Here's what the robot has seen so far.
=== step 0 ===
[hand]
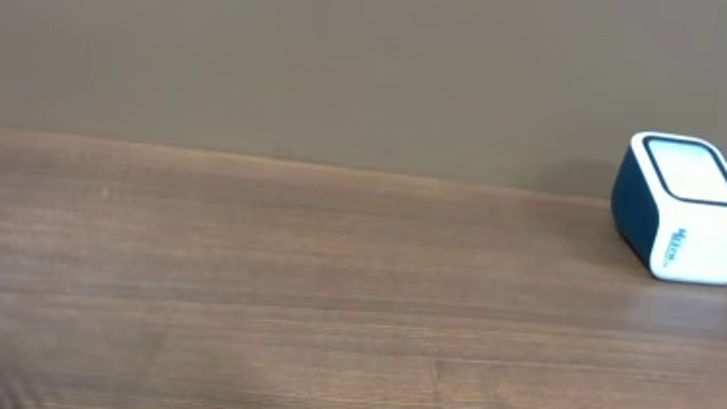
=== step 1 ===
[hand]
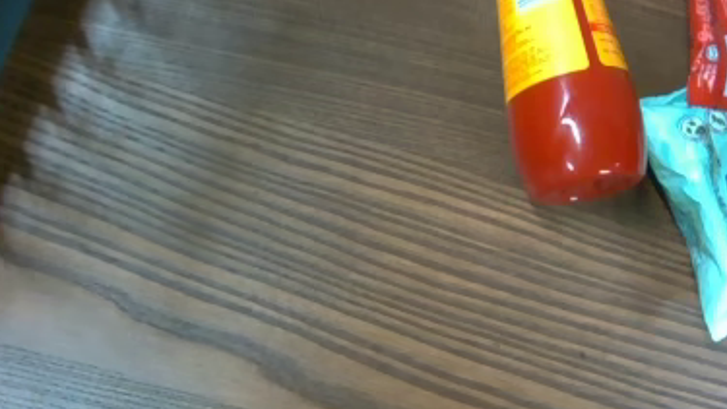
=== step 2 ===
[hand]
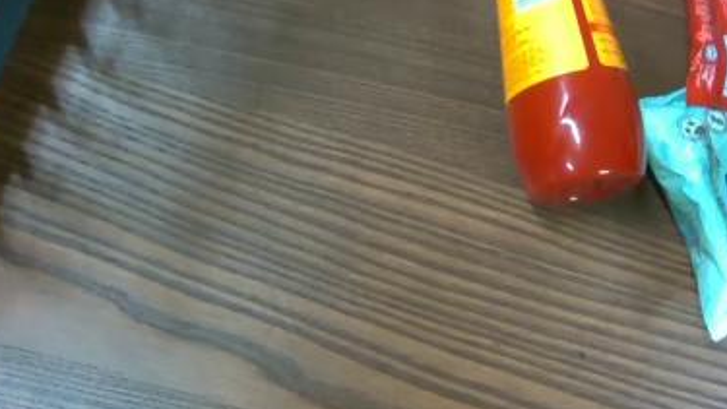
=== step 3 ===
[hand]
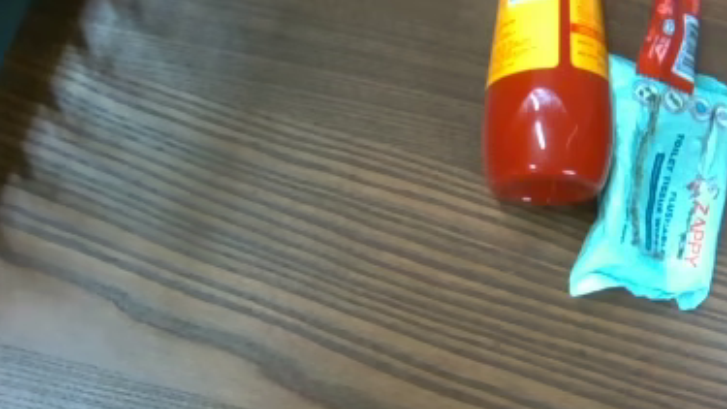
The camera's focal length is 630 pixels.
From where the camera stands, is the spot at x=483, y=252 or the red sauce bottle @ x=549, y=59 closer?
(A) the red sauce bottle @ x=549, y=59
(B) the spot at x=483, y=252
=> (A)
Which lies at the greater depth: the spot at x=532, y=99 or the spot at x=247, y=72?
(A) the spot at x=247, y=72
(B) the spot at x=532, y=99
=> (A)
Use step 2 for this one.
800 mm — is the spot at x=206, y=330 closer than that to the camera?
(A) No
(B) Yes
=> (B)
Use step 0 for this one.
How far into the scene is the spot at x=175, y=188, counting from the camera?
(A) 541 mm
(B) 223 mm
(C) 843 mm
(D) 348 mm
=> (A)
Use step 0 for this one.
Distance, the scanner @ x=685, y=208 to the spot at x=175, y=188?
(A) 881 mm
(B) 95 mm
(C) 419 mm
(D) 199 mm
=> (C)
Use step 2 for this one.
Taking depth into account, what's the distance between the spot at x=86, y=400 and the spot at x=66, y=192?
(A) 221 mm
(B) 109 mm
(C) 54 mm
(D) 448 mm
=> (B)
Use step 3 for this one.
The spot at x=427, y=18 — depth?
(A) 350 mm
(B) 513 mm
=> (A)
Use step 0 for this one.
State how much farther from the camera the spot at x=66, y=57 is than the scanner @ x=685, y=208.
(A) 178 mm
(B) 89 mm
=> (B)
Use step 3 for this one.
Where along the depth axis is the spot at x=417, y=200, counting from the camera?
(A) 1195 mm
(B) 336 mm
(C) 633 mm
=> (B)
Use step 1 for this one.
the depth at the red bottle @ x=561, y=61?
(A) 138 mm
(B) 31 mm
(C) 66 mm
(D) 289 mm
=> (D)
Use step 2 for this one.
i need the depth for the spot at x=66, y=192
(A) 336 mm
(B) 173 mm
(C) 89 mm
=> (A)
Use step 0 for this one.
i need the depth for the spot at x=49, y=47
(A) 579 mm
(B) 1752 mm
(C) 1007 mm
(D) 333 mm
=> (A)
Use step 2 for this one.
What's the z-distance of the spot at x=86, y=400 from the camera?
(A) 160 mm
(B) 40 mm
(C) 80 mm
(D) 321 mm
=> (D)
